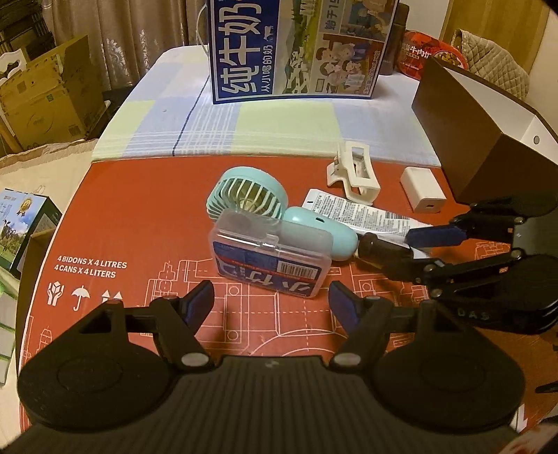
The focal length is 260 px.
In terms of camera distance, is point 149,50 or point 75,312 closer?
point 75,312

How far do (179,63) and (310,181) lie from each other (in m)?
0.427

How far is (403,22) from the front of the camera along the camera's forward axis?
39.3 centimetres

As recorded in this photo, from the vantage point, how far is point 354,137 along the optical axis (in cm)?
33.7

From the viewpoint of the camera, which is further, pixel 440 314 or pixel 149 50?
pixel 149 50

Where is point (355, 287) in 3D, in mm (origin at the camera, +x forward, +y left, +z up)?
(213, -73, -57)

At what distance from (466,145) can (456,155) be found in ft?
0.085

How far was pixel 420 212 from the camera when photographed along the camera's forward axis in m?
0.267

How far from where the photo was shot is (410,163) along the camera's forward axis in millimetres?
318

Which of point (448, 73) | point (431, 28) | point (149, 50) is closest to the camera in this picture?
point (448, 73)

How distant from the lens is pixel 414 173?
271 mm

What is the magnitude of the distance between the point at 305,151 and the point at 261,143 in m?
0.056

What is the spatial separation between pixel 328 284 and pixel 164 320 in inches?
6.26

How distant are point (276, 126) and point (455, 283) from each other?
28.9 centimetres

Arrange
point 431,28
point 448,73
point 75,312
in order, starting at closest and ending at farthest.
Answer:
point 75,312
point 448,73
point 431,28

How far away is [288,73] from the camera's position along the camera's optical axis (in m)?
0.345

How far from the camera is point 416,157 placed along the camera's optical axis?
1.070 ft

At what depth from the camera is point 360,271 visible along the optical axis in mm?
222

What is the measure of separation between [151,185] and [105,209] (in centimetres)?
6.1

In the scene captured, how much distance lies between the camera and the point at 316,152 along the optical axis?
31.2 centimetres

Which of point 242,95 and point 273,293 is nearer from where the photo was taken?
point 273,293

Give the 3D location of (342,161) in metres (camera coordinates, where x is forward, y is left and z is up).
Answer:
(0.263, -0.075, 0.064)

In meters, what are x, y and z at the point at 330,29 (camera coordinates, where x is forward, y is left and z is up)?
(0.291, -0.083, 0.274)
